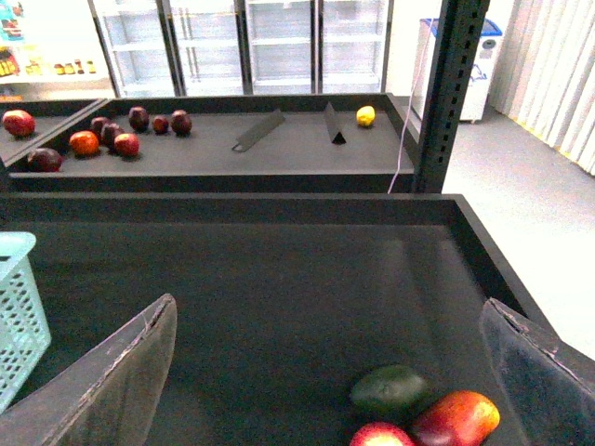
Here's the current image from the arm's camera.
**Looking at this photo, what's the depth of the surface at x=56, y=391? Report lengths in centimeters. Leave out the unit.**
6.5

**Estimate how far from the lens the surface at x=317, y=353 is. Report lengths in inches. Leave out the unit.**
22.2

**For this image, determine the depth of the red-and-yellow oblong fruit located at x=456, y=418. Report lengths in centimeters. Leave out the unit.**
41.6

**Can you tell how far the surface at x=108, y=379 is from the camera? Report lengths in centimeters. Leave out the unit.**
6.8

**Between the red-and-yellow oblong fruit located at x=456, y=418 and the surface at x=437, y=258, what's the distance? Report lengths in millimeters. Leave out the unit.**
379

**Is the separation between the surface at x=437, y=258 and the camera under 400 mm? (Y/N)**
N

